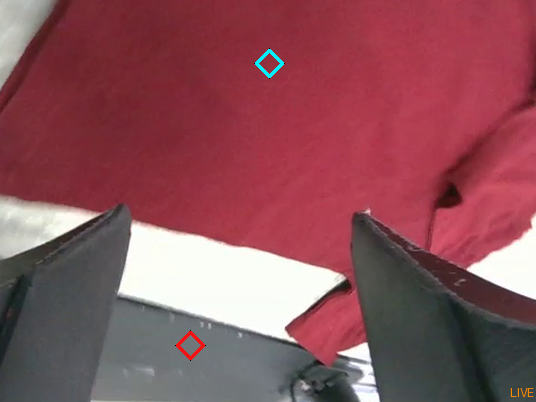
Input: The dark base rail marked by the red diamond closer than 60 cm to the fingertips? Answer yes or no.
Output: yes
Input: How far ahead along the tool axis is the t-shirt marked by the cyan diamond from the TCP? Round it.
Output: 11 cm
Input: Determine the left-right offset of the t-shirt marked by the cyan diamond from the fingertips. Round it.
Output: 1 cm to the right
